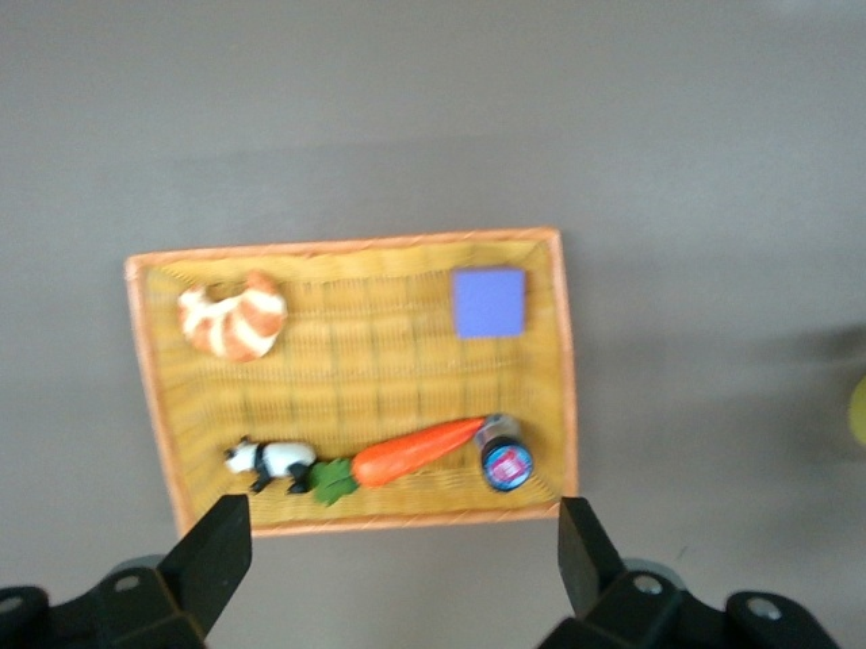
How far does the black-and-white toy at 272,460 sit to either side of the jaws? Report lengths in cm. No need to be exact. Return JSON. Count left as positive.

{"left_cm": 16}

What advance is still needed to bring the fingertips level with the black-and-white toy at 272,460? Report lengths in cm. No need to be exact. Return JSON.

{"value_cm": 36}

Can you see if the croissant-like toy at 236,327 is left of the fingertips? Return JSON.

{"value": true}

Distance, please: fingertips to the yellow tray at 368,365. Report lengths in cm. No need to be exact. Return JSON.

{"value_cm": 39}

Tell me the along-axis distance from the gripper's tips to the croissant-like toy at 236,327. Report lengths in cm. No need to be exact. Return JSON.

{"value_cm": 33}

